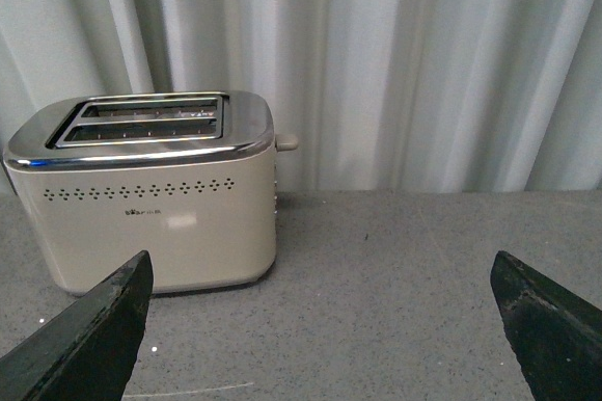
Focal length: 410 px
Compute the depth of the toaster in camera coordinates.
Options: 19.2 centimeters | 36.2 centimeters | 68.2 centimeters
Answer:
36.2 centimeters
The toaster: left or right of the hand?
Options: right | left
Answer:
left
